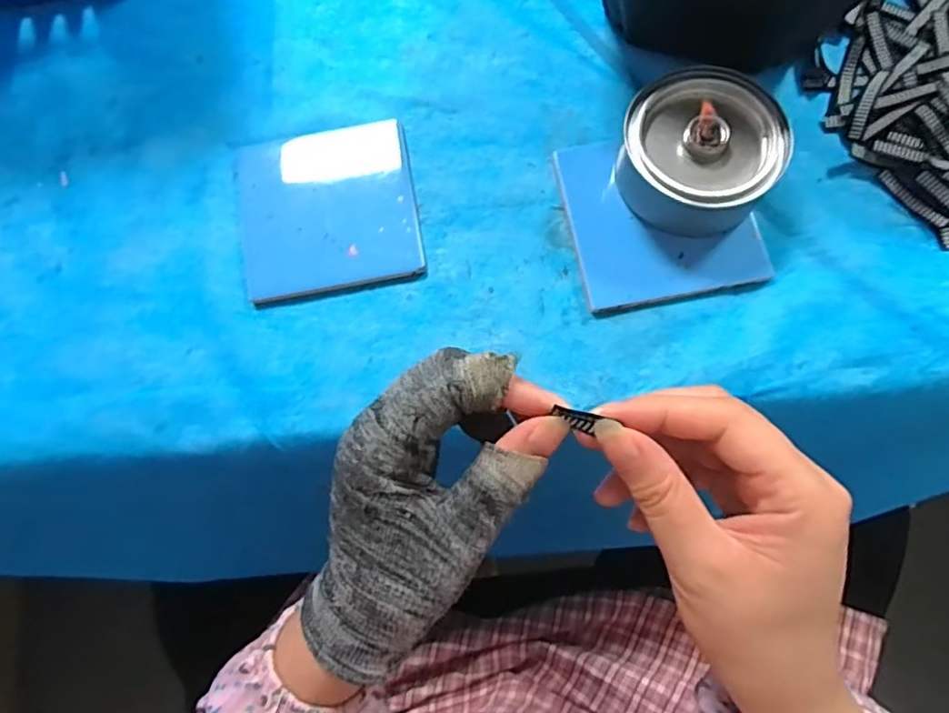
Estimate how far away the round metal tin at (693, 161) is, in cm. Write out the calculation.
Edges: (618, 151), (793, 151)
Physical size ≈ 9.6 cm
Size in the image = 793 − 618 = 175 px
Focal length ≈ 610 px
Depth = focal length × physical size / size in the image = 610 × 9.6 / 175 = 33.5 cm
